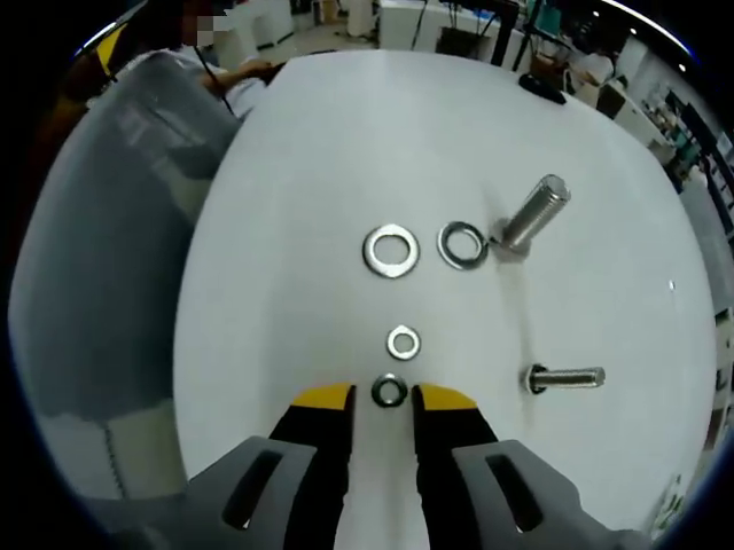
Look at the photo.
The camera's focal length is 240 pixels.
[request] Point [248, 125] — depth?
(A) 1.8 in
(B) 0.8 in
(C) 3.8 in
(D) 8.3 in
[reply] D
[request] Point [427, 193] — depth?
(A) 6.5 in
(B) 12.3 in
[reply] A
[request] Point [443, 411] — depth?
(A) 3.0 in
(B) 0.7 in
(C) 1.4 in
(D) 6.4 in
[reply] A
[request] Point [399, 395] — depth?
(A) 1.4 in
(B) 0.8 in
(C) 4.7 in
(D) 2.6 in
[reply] C
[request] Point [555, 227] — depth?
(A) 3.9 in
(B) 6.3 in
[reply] B
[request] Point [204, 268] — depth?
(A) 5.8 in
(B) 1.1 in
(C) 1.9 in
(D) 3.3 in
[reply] A
